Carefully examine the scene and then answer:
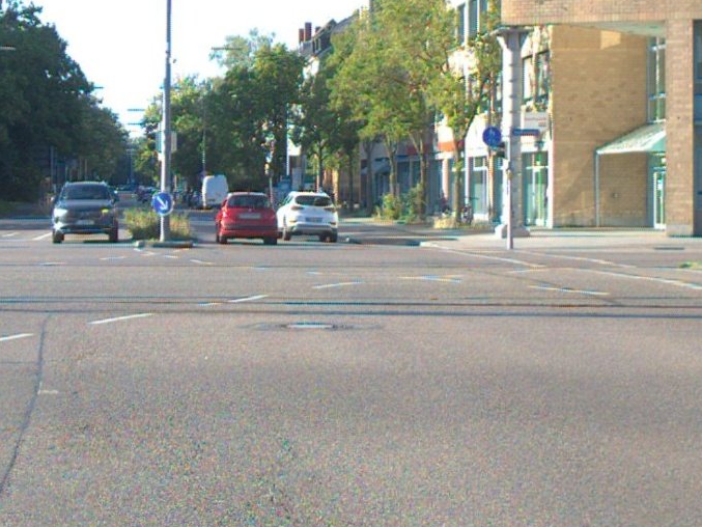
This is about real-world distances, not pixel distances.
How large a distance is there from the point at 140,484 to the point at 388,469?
1263 millimetres

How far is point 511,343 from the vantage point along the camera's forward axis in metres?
14.9

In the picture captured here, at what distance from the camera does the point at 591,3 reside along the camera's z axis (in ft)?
186

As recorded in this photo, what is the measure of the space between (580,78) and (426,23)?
6.45m

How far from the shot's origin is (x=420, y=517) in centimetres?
738

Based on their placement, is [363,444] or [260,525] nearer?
[260,525]

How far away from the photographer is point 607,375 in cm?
1253

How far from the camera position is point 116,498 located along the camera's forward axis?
25.3ft

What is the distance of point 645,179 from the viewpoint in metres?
68.0

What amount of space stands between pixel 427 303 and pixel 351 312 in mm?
1801

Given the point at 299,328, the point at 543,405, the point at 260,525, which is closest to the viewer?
the point at 260,525

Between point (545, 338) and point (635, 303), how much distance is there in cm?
589

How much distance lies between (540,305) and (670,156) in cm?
3734

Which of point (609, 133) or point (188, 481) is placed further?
point (609, 133)

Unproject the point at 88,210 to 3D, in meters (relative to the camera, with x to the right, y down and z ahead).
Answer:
(-7.70, -1.46, 48.77)

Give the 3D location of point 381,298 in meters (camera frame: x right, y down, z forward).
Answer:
(0.37, 0.41, 21.35)

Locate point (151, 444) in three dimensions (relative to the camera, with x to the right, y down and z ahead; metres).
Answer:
(-1.10, 0.95, 9.25)

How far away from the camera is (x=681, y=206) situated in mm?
56346

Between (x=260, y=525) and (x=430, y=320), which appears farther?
(x=430, y=320)

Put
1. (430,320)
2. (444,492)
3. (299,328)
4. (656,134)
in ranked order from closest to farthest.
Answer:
(444,492), (299,328), (430,320), (656,134)

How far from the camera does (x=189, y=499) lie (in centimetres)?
771

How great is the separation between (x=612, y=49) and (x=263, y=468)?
2400 inches

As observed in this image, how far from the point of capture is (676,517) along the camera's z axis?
24.7 feet
